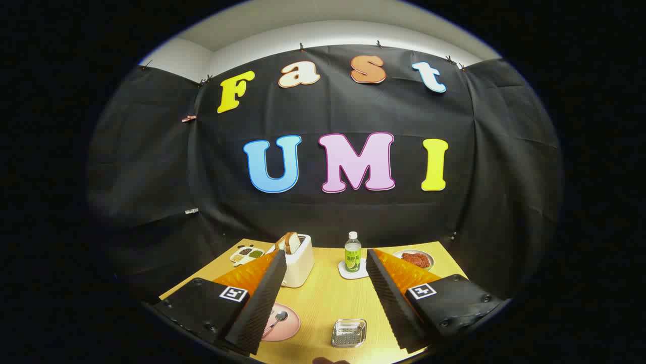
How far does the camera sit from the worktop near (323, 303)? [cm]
40.8 cm
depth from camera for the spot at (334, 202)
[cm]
78.4 cm
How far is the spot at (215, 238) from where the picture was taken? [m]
0.910 m
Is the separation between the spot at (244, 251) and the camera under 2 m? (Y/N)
Y
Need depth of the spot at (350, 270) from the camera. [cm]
55.4 cm
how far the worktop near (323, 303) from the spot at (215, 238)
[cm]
91.1 cm
